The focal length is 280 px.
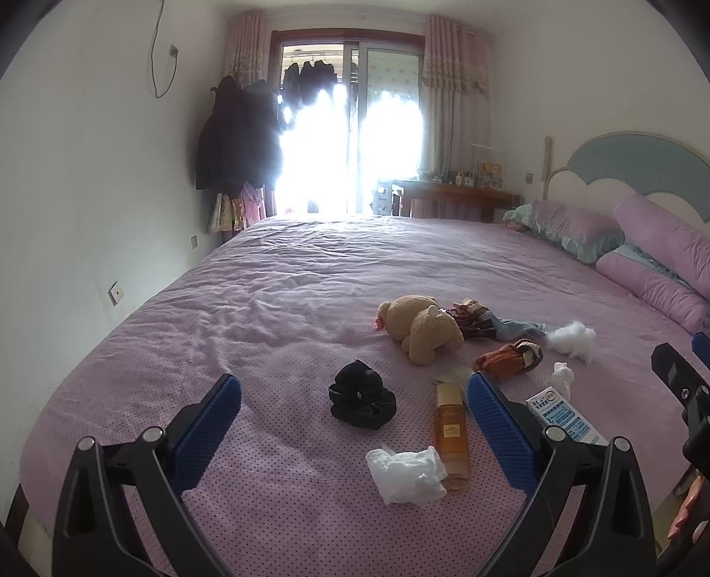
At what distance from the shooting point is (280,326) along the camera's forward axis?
421mm

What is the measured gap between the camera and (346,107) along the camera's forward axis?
2.277 meters

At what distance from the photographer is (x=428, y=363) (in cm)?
34.7

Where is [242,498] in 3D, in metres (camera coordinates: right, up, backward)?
(-0.093, -0.172, -0.169)

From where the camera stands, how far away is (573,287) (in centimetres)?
68.6

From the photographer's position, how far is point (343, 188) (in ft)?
8.490

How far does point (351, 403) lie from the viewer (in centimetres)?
25.9

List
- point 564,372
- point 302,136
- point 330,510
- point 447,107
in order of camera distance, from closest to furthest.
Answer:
point 330,510 → point 564,372 → point 447,107 → point 302,136

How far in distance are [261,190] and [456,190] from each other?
5.337 ft

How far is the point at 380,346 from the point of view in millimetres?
388

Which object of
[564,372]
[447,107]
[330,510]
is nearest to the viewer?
[330,510]

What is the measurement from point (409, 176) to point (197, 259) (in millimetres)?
1994

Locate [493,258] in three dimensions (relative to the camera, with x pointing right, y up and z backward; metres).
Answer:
(0.484, 0.109, -0.894)

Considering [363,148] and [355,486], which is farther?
[363,148]

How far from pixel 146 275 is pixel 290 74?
250.4cm

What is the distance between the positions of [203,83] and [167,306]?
2148mm

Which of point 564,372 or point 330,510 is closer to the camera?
point 330,510

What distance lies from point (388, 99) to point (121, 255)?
2.672 m

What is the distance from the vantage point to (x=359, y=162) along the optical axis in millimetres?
2490

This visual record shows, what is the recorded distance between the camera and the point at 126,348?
0.317 meters

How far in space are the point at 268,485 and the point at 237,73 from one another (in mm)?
2782

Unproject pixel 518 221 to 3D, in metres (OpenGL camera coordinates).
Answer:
(0.965, 0.406, -1.419)

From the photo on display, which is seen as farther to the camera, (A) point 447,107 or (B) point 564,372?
(A) point 447,107
